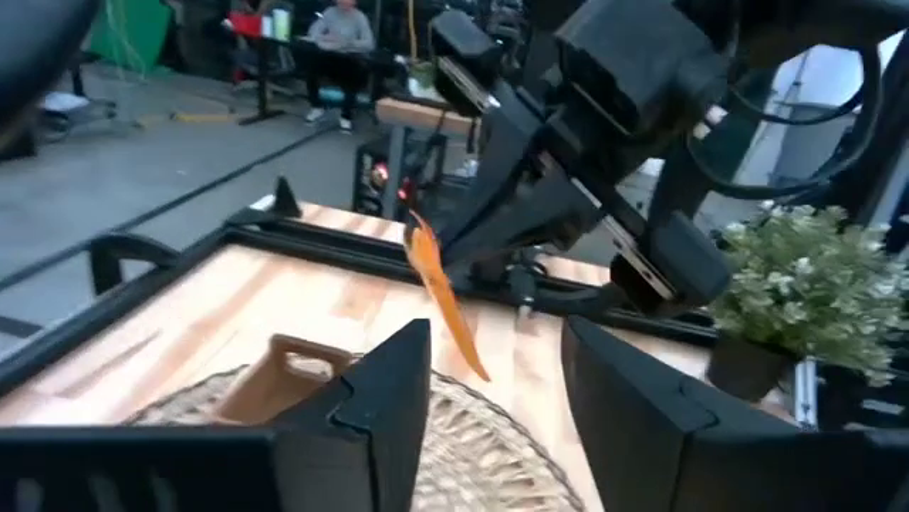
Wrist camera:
Relative to the end effector, the red-orange tea sachet falls on the left.
The red-orange tea sachet appears at a camera distance of 7.6 inches.
